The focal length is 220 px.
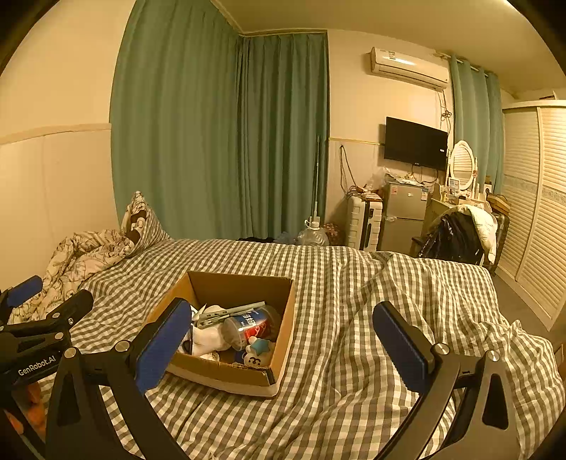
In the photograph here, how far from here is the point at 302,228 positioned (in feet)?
8.002

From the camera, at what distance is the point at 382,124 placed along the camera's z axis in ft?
6.056

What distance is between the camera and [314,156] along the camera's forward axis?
217.3cm

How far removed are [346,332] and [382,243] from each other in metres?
1.683

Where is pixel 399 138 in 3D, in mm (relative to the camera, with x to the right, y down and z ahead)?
(1170, -995, 1802)

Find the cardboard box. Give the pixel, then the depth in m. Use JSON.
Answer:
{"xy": [287, 340], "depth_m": 0.302}

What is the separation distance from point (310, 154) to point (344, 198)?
1.900ft

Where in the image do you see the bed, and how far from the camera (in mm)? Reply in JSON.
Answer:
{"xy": [354, 301], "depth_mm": 449}

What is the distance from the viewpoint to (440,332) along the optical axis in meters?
0.303

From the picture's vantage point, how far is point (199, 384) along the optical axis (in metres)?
0.292

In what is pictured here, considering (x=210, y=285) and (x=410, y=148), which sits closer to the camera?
(x=210, y=285)

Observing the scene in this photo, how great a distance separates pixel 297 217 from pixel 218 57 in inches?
73.56

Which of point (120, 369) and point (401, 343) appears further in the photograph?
point (401, 343)

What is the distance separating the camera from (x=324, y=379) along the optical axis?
0.962ft

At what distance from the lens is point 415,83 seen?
157.8cm

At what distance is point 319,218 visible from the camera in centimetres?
232.0

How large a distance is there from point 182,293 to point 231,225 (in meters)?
1.897

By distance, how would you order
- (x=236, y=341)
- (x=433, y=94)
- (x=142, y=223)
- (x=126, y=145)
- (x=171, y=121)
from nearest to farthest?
(x=236, y=341) < (x=142, y=223) < (x=126, y=145) < (x=171, y=121) < (x=433, y=94)

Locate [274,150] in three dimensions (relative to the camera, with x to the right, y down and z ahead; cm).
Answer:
(-8.7, -91.8, 217.5)
